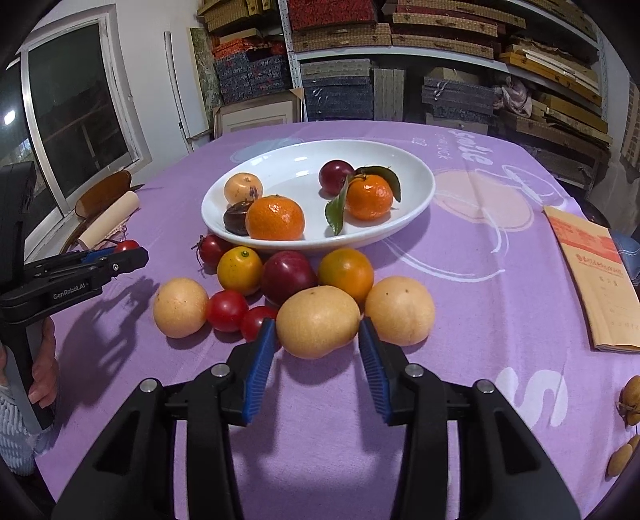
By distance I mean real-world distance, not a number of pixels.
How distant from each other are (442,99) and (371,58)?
44.0 centimetres

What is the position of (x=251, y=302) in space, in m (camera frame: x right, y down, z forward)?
(-0.050, 0.030, 0.183)

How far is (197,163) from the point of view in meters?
0.522

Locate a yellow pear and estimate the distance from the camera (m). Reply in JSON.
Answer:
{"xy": [318, 322], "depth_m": 0.116}

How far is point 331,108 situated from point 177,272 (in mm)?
1339

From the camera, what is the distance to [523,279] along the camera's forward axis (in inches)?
6.22

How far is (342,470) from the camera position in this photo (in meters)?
0.093

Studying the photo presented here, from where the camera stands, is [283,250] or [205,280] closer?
[283,250]

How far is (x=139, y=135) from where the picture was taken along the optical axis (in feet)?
3.282

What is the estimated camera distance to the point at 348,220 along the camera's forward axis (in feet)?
0.745

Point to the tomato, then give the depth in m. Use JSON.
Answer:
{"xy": [126, 245], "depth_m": 0.163}

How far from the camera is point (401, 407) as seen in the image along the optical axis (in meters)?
0.062

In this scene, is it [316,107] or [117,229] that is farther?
[316,107]

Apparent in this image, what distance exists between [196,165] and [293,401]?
0.563 meters

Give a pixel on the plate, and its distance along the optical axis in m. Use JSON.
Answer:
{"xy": [416, 180], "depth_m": 0.246}

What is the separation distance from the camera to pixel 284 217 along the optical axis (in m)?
0.184

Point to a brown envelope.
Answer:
(592, 272)

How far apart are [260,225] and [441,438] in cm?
17.5

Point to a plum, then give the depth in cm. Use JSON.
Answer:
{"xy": [289, 277], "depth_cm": 15.4}

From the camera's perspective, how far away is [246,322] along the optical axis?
0.146 metres

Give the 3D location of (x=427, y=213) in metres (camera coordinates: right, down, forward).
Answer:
(0.119, -0.054, 0.241)

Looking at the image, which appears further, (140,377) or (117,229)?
(117,229)
